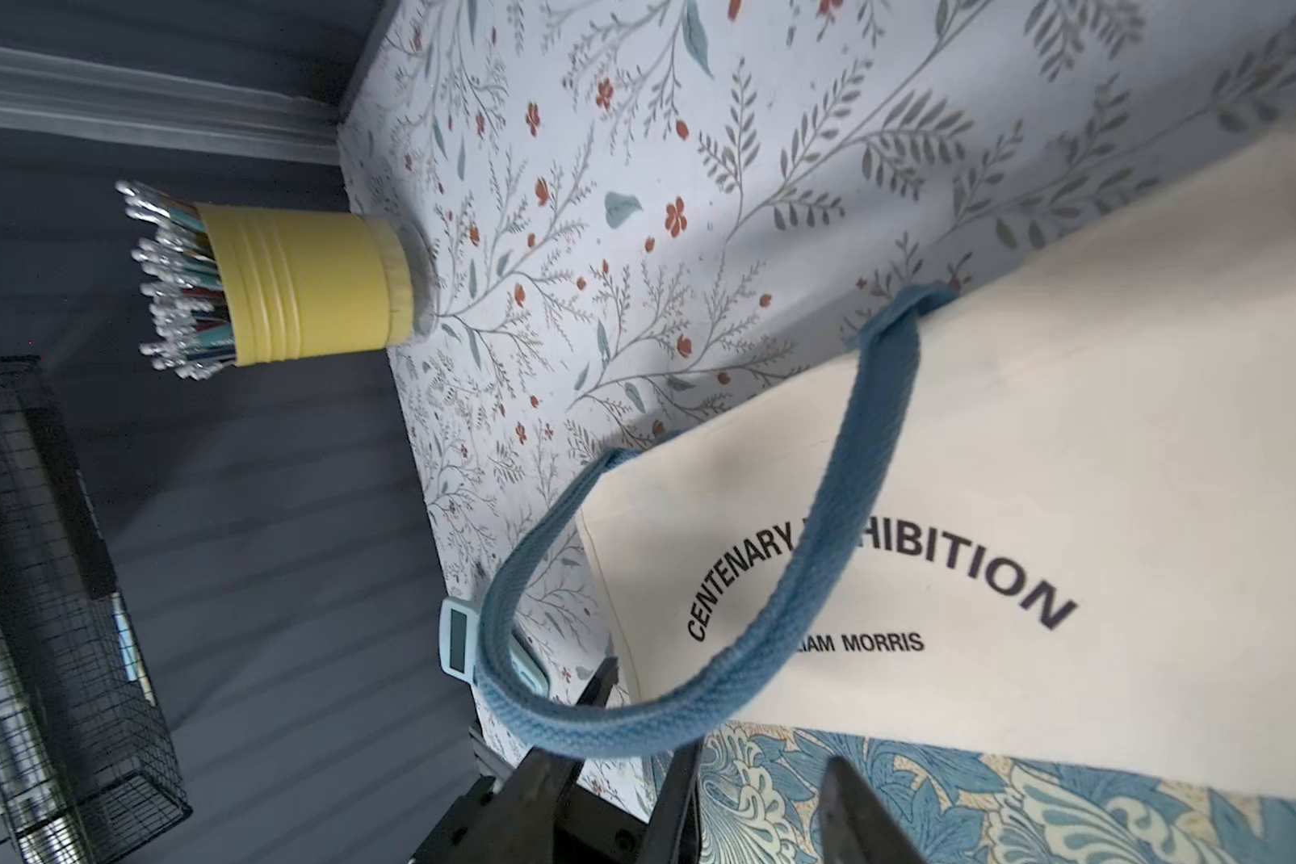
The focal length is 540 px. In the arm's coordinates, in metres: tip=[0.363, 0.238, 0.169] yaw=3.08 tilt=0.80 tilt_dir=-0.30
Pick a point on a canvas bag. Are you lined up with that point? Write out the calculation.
Canvas bag: at (1168, 573)
Spot straight below the gripper: (955, 565)
Offset right in the image ≈ 0.049 m
Offset up in the image ≈ 0.013 m
Image right, in the arm's axes = (cos(yaw), sin(yaw)) = (cos(3.08), sin(3.08)) = (-0.998, 0.062)
Image up, in the arm's axes = (-sin(yaw), cos(yaw)) = (-0.062, -0.998)
Move = offset right × image right + offset up × image up = 0.049 × (-0.998, 0.062) + 0.013 × (-0.062, -0.998) = (-0.050, -0.010) m
Goal = tip + move = (0.363, 0.238) + (-0.050, -0.010) = (0.313, 0.228) m
Distance to move = √((-0.050)² + (-0.010)²) = 0.051 m
Lined up (within 0.02 m)? 0.051 ≥ 0.02, so no
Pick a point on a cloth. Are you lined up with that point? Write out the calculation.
Cloth: at (673, 183)
Spot straight below the gripper: (955, 565)
Offset right in the image ≈ -0.167 m
Offset up in the image ≈ 0.128 m
Image right, in the arm's axes = (cos(yaw), sin(yaw)) = (cos(3.08), sin(3.08)) = (-0.998, 0.062)
Image up, in the arm's axes = (-sin(yaw), cos(yaw)) = (-0.062, -0.998)
Move = offset right × image right + offset up × image up = -0.167 × (-0.998, 0.062) + 0.128 × (-0.062, -0.998) = (0.159, -0.138) m
Goal = tip + move = (0.363, 0.238) + (0.159, -0.138) = (0.522, 0.100) m
Distance to move = √(0.159² + (-0.138)²) = 0.211 m
Lined up (within 0.02 m)? 0.211 ≥ 0.02, so no
